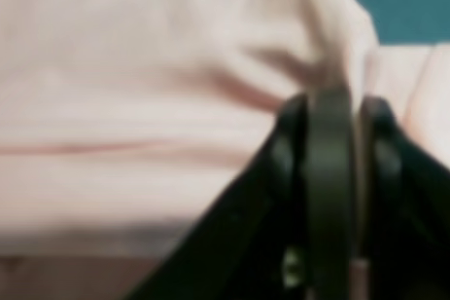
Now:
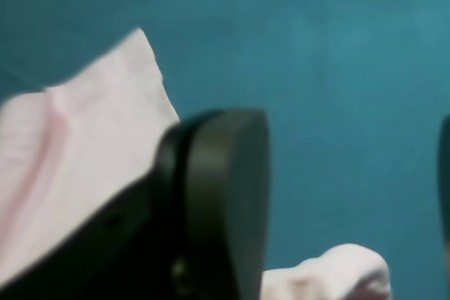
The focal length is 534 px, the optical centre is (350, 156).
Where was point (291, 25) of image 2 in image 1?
out of view
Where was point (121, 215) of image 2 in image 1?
on the gripper
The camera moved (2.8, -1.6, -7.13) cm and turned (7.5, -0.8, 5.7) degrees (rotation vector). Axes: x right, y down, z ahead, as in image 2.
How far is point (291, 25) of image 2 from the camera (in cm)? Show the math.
Match in image 1: out of view, so can't triangulate
Depth ≈ 27.4 cm
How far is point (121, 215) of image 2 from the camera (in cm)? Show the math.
Match in image 1: it moves with the camera, so can't triangulate
Depth ≈ 8.1 cm
